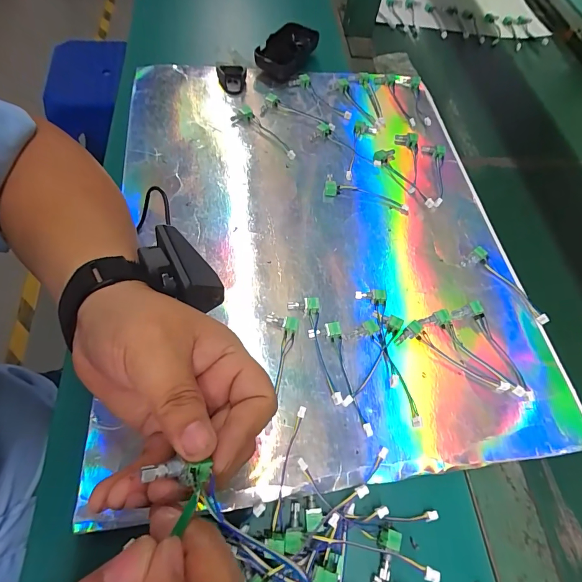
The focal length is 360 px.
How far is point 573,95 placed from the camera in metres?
0.609

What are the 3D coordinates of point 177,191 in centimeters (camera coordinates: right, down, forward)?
(-11.8, -10.4, 37.4)

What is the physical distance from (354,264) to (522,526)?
9.51 inches

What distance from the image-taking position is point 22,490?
293mm

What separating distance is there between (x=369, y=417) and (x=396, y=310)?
0.331 ft

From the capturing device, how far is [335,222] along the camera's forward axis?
14.66 inches

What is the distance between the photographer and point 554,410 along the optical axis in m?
0.288

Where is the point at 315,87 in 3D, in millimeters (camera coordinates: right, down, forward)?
(34, -272, 474)

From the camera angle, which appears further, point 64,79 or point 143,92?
point 64,79

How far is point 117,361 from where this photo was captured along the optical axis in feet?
0.561

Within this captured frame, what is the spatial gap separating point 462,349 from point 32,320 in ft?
3.869

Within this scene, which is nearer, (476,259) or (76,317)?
(76,317)

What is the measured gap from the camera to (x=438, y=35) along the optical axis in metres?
0.581

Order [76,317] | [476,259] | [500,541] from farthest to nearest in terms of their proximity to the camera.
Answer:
1. [476,259]
2. [500,541]
3. [76,317]

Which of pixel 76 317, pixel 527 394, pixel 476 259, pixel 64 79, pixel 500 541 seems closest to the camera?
pixel 76 317

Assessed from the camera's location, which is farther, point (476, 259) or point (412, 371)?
point (476, 259)

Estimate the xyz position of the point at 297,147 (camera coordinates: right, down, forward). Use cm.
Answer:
(0.8, -16.7, 41.4)

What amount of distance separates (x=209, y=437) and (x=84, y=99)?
3.690 feet

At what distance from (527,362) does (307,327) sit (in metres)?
0.194

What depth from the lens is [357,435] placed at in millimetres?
267

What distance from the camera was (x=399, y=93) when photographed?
0.477 m

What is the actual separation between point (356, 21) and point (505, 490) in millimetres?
638

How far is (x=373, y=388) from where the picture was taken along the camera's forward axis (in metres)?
0.287
